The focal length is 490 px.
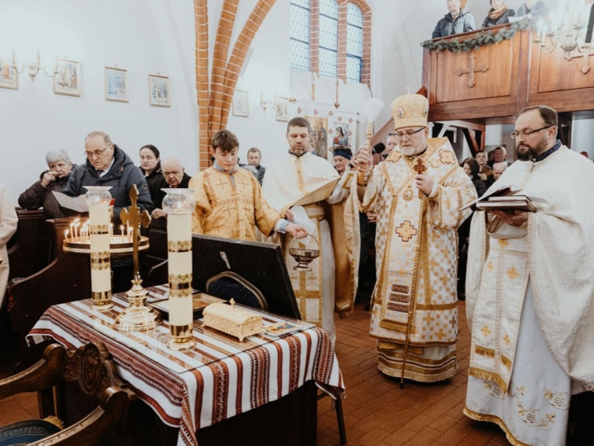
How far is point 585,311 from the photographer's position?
262 centimetres

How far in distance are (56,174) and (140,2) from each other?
352 centimetres

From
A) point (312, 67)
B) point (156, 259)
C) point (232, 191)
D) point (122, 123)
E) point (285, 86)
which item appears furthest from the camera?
point (312, 67)

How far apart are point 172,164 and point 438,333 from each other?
3.08 m

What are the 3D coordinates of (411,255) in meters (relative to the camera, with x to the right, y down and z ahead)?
(0.85, 0.24, 3.63)

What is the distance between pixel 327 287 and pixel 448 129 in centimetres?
927

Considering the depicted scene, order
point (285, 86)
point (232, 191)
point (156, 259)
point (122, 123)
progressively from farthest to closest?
point (285, 86), point (122, 123), point (156, 259), point (232, 191)

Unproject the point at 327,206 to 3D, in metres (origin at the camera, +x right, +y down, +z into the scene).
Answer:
(0.25, -0.13, 3.95)

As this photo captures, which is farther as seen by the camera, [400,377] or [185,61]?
[185,61]

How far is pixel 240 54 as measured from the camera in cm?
838

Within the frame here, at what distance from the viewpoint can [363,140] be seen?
41.4ft

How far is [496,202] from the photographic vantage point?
2585 mm

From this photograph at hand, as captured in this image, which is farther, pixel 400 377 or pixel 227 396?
pixel 400 377

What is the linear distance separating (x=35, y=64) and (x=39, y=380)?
5333 mm

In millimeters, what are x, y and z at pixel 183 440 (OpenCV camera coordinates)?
(-360, 691, 1537)

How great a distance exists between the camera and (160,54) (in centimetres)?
746

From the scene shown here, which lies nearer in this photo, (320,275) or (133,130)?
(320,275)

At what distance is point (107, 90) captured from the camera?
269 inches

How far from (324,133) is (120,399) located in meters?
10.6

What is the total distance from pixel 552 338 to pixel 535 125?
1180 millimetres

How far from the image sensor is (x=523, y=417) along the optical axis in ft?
9.00

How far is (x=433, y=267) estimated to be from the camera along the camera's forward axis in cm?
361

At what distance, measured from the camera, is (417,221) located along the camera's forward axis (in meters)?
3.64
